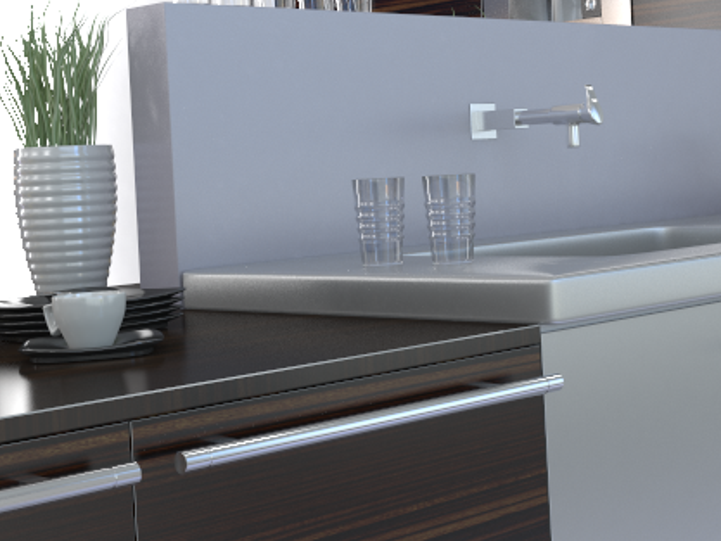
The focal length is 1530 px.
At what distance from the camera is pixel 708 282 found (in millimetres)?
1930

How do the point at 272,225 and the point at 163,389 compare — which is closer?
the point at 163,389

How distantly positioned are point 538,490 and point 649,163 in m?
1.38

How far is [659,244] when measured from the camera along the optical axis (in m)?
2.84

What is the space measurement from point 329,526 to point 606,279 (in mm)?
466

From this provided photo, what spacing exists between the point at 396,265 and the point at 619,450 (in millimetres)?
420

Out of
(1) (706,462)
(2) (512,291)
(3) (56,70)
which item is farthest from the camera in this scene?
(3) (56,70)

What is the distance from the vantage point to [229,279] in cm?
219

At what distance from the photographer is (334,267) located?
2.14 metres

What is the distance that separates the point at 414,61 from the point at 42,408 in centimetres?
136

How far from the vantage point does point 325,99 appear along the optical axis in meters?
2.46

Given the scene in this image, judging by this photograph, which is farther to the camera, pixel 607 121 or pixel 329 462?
pixel 607 121

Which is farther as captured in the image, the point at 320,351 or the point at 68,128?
the point at 68,128

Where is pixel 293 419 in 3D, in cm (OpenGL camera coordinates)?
(-6, -14, -152)

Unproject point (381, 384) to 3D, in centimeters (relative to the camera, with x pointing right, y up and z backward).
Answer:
(2, -12, -160)

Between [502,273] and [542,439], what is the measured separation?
8.0 inches

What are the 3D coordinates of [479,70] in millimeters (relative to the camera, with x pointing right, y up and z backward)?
(209, 353, -2688)

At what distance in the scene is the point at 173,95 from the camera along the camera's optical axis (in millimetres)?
2271

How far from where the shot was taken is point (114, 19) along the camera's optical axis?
28.0 ft

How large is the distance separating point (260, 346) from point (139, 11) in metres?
0.78

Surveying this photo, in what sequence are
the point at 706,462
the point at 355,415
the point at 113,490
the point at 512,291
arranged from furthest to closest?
the point at 706,462 > the point at 512,291 > the point at 355,415 > the point at 113,490

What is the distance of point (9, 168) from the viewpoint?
9474 mm

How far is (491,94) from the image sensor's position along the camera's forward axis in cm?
271
